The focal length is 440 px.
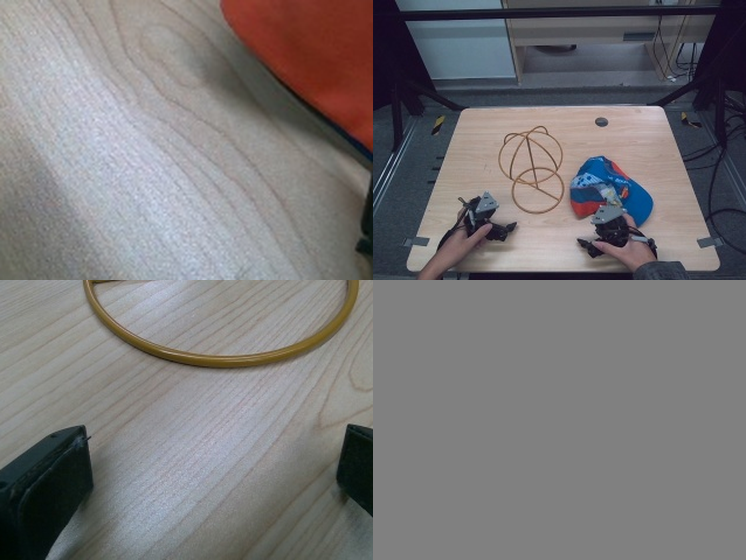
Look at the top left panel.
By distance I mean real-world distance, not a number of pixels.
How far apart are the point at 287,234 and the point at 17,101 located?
0.242 feet

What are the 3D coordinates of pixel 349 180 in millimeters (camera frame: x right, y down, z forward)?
(38, 9, 109)

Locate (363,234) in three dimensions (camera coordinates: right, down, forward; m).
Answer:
(0.039, 0.021, 0.103)

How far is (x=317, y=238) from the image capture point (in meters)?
0.102

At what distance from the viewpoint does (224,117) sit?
11.3 cm

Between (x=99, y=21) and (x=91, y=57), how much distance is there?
13 millimetres

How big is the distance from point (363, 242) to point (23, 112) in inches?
3.40

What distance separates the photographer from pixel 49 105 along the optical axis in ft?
0.361

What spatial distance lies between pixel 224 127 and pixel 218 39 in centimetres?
2.8

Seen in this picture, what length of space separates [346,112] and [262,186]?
0.99 inches

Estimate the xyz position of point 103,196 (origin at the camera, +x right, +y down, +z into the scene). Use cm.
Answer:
(-2.0, 1.3, 10.1)

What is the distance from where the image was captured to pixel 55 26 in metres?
0.121

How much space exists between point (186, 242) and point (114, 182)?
0.022m

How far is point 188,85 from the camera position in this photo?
0.117 metres

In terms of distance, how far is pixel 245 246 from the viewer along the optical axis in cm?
9.9

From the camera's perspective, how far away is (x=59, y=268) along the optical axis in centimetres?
9.3

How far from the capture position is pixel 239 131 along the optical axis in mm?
112

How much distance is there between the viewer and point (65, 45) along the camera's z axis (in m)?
0.119
